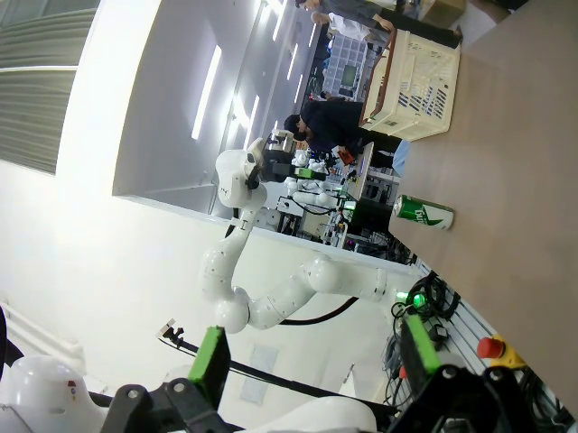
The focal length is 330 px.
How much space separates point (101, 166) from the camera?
92.29 inches

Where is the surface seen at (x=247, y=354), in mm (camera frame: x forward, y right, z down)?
(1978, -208, 811)

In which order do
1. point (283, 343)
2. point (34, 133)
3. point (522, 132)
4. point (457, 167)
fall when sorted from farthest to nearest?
point (34, 133) > point (283, 343) > point (457, 167) > point (522, 132)

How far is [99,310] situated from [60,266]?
56.3 cm

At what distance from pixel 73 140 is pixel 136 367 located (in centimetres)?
197.7

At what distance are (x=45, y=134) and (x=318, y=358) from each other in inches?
150.47

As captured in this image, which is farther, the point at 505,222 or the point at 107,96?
the point at 107,96

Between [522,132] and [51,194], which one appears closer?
[522,132]

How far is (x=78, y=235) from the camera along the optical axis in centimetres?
225.0

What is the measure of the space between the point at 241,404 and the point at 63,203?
2.098 metres

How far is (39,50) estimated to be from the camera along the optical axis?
3066 mm

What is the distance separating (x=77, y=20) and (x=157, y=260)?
3.549 metres

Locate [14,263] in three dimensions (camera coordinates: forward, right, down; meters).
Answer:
(2.484, -2.645, 0.361)

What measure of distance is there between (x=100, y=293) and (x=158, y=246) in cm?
68.5

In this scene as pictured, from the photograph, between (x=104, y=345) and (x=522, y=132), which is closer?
(x=522, y=132)

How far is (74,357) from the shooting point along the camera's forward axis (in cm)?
230.0

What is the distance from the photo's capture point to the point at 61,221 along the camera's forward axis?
2.304m

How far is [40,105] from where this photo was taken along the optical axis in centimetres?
309.5

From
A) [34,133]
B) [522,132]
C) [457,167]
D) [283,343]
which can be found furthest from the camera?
[34,133]

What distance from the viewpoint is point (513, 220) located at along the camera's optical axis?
1.466ft

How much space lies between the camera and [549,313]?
302mm

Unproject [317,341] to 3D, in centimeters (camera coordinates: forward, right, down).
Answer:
(188.8, 22.2, 68.5)

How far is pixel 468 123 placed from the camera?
0.689 metres
